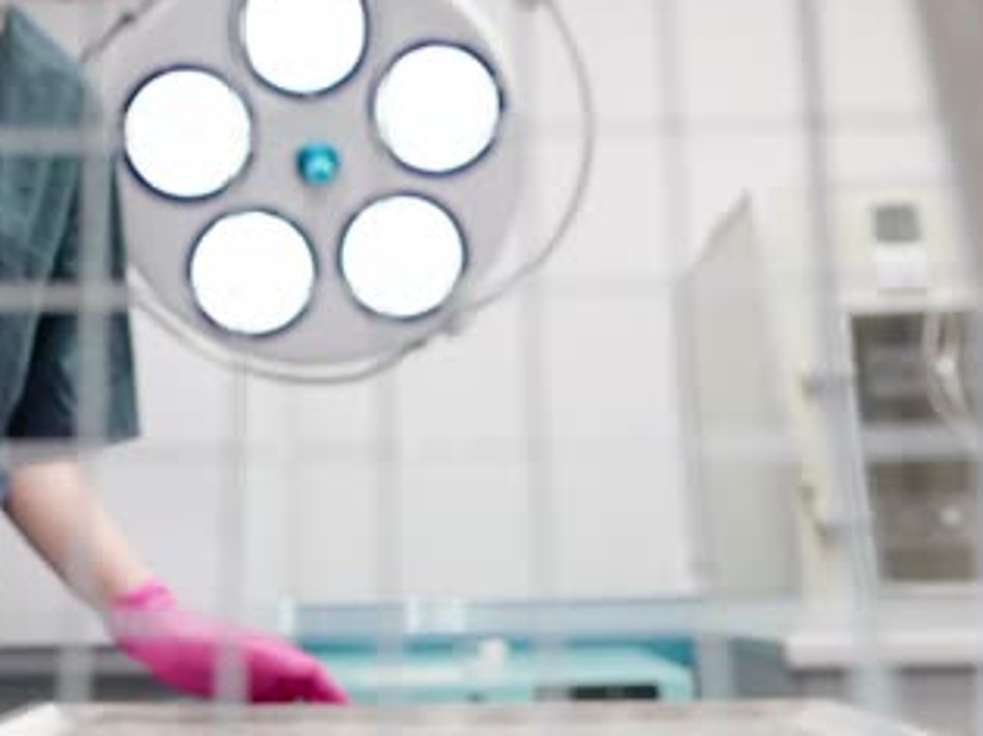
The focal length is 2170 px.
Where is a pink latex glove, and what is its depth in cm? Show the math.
Position in the image: (201, 653)
Endpoints: (110, 615), (347, 700)
Span in pixels = sqrt((347 - 110)**2 + (700 - 615)**2) = 252 px
Physical span ~ 25.7 cm
Depth = focal length * physical span / span in pixels = 2170 * 25.7 / 252 = 221.3 cm
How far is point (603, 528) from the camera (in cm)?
316.1
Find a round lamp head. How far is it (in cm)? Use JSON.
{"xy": [313, 151], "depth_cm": 206.6}
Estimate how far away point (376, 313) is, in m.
2.02
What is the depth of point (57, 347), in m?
2.54
